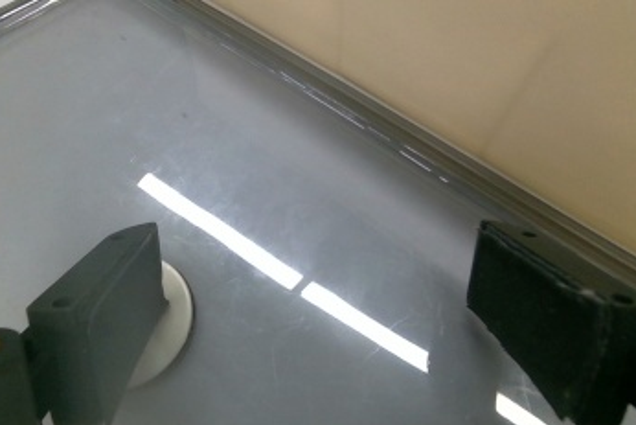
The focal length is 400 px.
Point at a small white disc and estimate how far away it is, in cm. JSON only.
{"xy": [171, 319], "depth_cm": 10.4}
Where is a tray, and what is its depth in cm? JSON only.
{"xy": [76, 118], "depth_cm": 14.4}
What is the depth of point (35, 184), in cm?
13.0
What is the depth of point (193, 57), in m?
0.157
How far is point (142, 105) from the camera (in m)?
0.146
